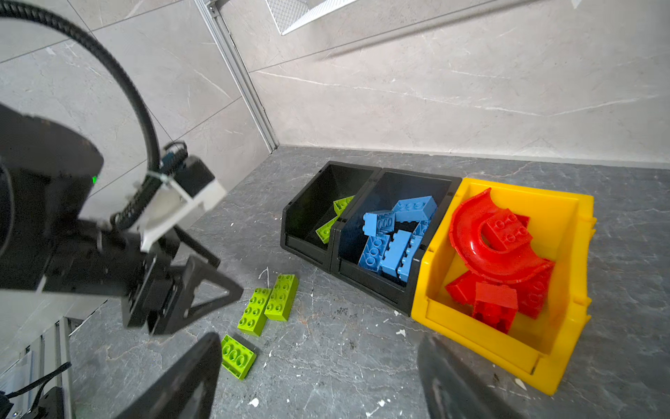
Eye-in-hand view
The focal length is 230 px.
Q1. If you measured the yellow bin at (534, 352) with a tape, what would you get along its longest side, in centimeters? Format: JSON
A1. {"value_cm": 18.3}

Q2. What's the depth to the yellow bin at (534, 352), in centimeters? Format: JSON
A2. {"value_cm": 19.9}

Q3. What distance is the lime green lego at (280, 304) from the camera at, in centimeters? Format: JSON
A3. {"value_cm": 34.8}

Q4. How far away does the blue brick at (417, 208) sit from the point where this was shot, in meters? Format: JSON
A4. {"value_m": 0.356}

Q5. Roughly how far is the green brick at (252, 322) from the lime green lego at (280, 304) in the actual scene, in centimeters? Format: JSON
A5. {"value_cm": 4.5}

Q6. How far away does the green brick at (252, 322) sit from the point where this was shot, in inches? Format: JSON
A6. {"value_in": 13.5}

